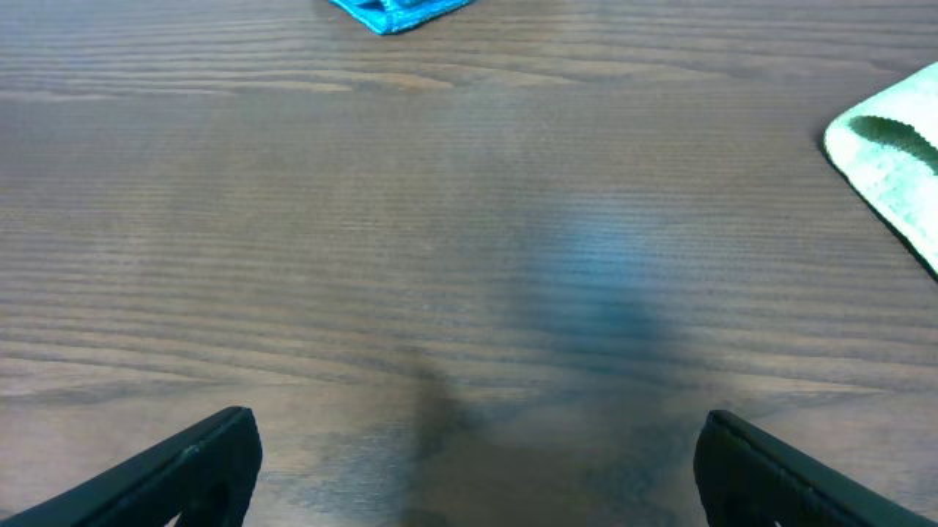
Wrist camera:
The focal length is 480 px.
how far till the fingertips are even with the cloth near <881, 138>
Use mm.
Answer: 159 mm
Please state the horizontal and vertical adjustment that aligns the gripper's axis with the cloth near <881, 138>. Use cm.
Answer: right: 19.6 cm; up: 2.7 cm
